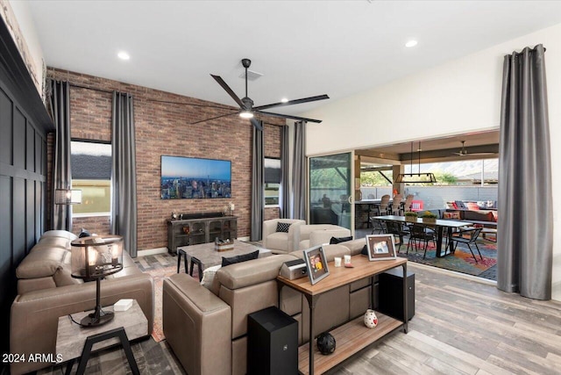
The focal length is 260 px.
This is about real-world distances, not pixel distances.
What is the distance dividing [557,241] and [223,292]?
412 centimetres

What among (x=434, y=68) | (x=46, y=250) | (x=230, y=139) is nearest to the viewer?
(x=46, y=250)

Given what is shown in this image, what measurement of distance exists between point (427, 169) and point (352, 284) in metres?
10.6

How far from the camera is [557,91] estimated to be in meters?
3.26

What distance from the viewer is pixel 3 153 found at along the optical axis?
6.84ft

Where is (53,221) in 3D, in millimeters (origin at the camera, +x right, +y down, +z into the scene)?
(-3679, 555, 4301)

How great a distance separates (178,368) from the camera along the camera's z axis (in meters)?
2.06

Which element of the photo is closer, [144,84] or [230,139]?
[144,84]

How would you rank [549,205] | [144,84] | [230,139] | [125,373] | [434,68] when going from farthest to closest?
[230,139] → [144,84] → [434,68] → [549,205] → [125,373]

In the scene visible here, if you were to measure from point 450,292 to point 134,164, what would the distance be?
5608 mm

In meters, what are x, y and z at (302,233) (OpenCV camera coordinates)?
(0.43, 0.87, 5.04)

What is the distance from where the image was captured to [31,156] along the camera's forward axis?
314 cm

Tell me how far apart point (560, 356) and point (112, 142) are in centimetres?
646

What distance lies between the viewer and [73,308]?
6.80ft

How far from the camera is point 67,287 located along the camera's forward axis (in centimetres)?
215

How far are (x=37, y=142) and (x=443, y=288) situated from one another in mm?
5844

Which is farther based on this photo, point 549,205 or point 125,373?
point 549,205

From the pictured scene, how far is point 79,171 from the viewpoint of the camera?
4.68 metres

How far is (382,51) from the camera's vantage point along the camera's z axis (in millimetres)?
3857

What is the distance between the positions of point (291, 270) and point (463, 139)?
24.6 ft

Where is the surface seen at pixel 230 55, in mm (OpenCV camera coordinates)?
(-739, -1961, 3951)

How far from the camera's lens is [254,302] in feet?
6.34

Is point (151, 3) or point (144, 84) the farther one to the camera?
point (144, 84)
